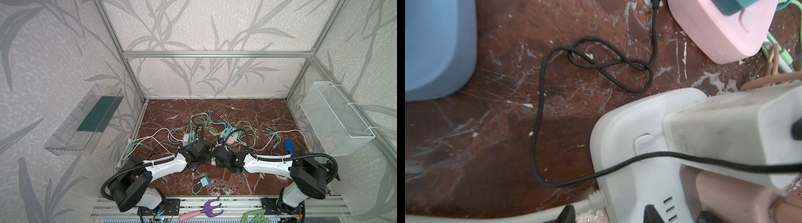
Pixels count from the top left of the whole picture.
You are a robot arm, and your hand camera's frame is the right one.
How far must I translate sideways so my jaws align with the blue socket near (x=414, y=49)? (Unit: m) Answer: Approximately 0.079 m left.
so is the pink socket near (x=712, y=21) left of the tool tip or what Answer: No
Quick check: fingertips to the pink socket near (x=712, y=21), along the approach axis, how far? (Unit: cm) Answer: Roughly 9.2 cm.
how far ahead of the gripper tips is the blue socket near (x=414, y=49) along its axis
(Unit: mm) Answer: Around 16 mm to go.
